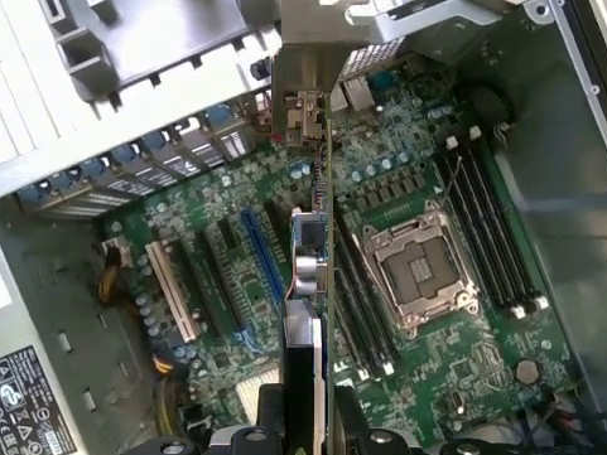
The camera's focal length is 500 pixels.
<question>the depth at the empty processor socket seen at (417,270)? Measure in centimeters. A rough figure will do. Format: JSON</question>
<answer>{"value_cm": 42}</answer>
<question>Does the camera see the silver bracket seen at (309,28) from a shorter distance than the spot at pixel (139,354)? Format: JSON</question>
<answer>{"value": true}</answer>
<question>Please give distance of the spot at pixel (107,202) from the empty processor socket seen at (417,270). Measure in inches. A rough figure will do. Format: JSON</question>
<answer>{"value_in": 10}</answer>
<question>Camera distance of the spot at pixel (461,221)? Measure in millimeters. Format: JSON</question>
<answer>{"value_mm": 420}</answer>
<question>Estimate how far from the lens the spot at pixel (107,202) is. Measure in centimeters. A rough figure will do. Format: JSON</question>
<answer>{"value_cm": 37}</answer>
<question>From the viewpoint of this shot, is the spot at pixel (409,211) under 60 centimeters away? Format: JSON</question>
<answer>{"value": true}</answer>
